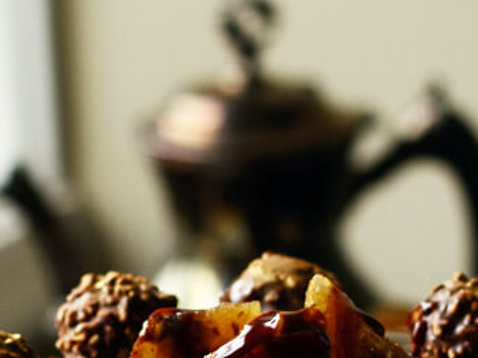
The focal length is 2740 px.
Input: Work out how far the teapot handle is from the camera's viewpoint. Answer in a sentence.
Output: The camera sees the teapot handle at a depth of 952 millimeters.
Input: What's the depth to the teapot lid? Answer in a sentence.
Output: The range from the camera to the teapot lid is 914 millimeters.
